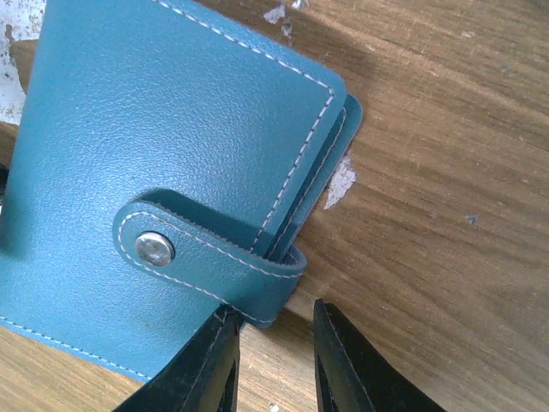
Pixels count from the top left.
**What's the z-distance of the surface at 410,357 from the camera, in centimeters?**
9.2 centimeters.

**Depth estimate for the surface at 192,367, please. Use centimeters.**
6.1 centimeters.

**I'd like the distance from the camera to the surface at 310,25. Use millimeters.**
81 millimeters.

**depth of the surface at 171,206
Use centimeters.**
8.1 centimeters.

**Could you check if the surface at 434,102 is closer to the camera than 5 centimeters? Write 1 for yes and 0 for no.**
0

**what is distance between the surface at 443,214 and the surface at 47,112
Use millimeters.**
98 millimeters.

